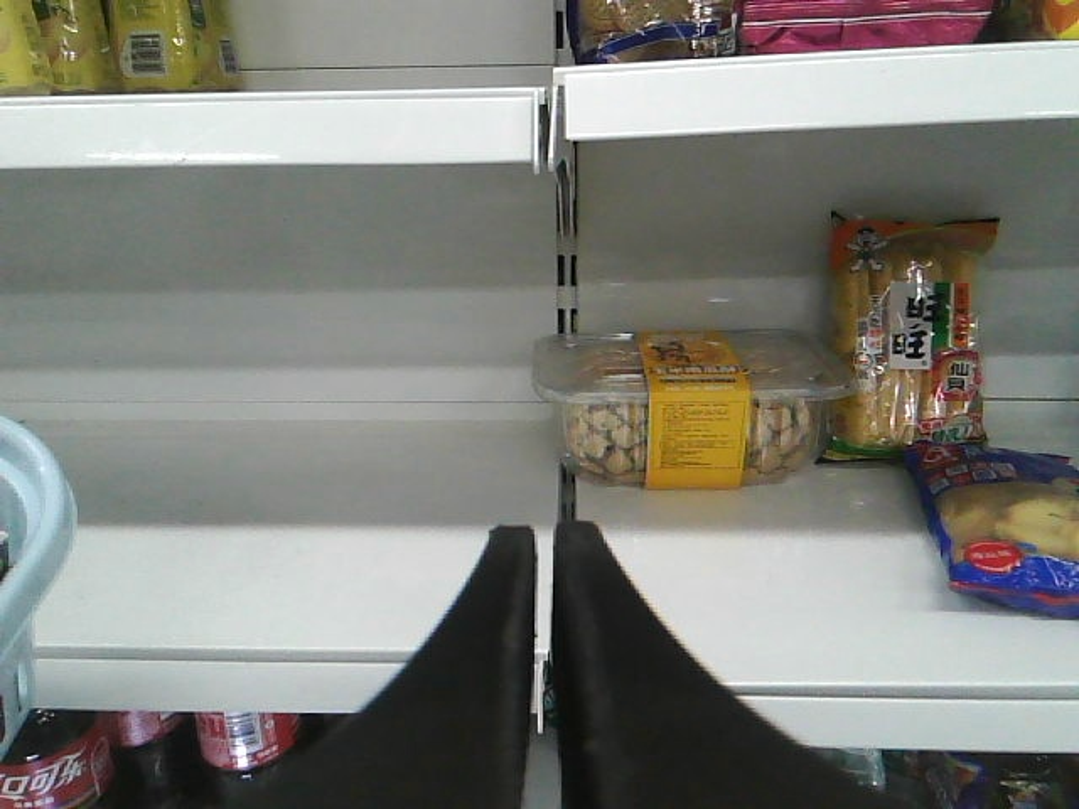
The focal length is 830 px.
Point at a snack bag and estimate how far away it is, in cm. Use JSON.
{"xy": [904, 277], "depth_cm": 67.0}
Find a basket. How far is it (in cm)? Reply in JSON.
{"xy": [36, 492], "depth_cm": 30.7}
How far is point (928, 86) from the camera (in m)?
0.344
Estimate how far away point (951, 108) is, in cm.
34.4
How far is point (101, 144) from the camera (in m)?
0.381
